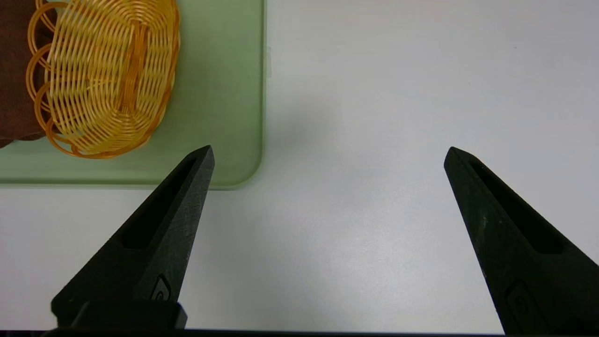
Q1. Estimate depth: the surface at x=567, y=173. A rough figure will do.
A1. That's 30 centimetres.

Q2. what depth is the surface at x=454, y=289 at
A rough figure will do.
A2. Roughly 30 centimetres from the viewpoint.

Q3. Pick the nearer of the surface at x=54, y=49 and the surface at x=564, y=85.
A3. The surface at x=54, y=49 sits closer.

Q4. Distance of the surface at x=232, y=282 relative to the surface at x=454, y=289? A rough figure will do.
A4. Roughly 22 centimetres.

